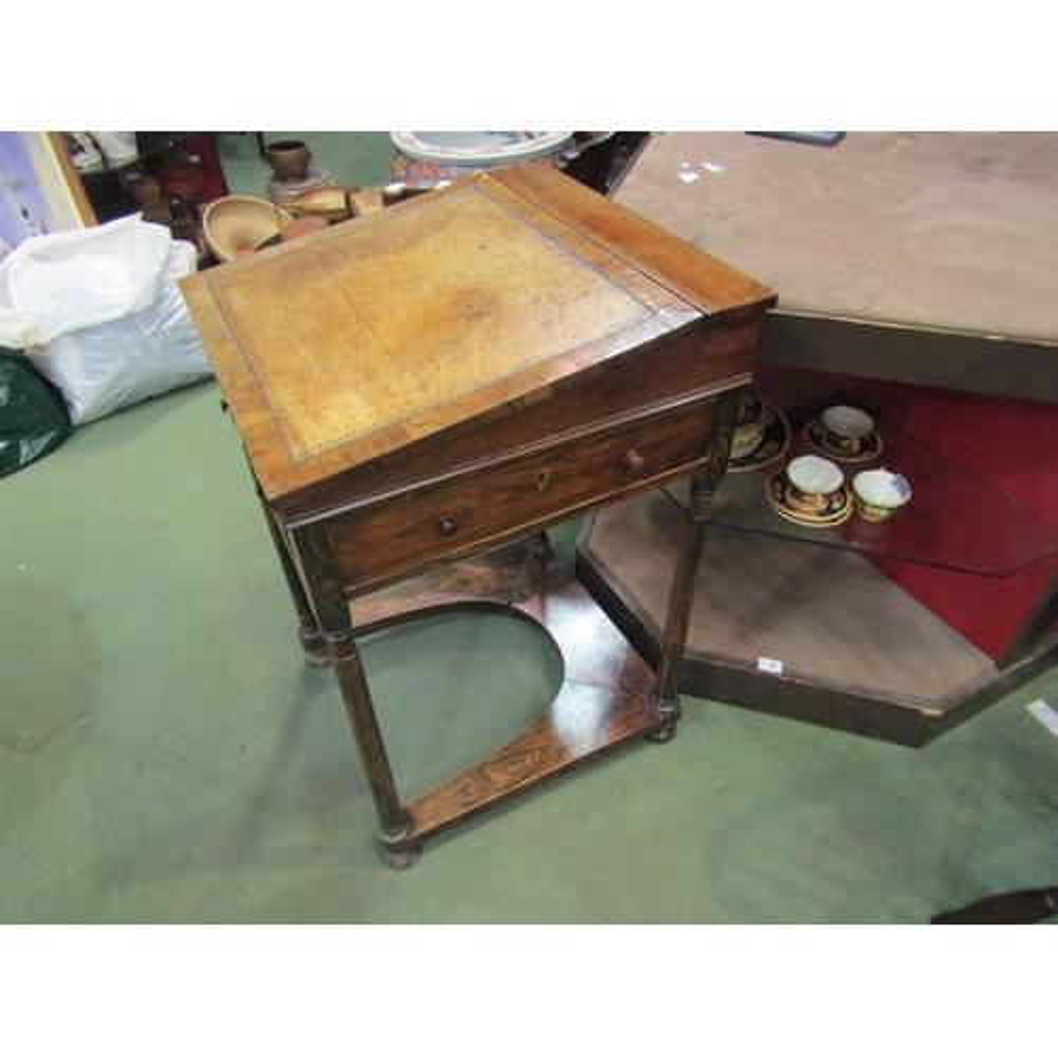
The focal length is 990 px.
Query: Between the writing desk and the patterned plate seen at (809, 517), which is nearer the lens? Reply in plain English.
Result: Comparing the patterned plate seen at (809, 517) and the writing desk, the smaller distance from the camera belongs to the writing desk.
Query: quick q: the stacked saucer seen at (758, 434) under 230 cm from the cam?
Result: Yes.
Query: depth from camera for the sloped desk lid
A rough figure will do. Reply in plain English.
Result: Measured from the camera, the sloped desk lid is 115 cm away.
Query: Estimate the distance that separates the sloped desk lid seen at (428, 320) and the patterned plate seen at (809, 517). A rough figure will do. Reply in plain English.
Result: Going straight from the sloped desk lid seen at (428, 320) to the patterned plate seen at (809, 517) covers 65 cm.
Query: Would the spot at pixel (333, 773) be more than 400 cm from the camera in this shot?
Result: No.
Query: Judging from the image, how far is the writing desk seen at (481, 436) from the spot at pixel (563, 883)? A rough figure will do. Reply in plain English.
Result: The straight-line distance between the writing desk seen at (481, 436) and the spot at pixel (563, 883) is 72 cm.
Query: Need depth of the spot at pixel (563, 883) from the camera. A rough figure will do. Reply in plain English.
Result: The range from the camera to the spot at pixel (563, 883) is 143 cm.
